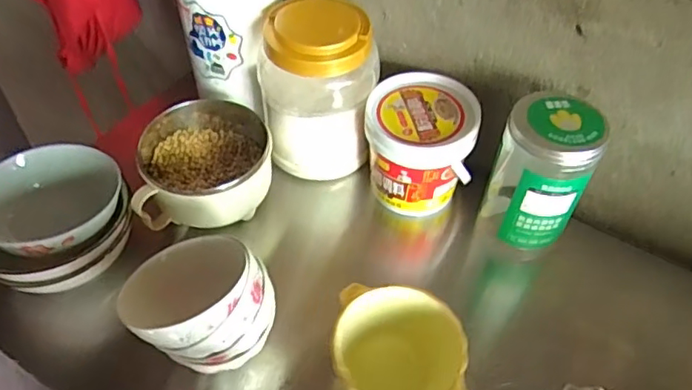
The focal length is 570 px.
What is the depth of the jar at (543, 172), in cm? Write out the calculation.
Edges: (567, 94), (515, 252)
Real size ~ 18.5 cm
Apparent size = sqrt((567 - 515)**2 + (252 - 94)**2) = 166 px
Distance from the camera = focal length * real size / apparent size = 570 * 18.5 / 166 = 63.5 cm
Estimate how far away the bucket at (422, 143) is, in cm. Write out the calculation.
Edges: (422, 71), (422, 217)
Real size ~ 17.6 cm
Apparent size = 217 - 71 = 146 px
Distance from the camera = focal length * real size / apparent size = 570 * 17.6 / 146 = 68.7 cm
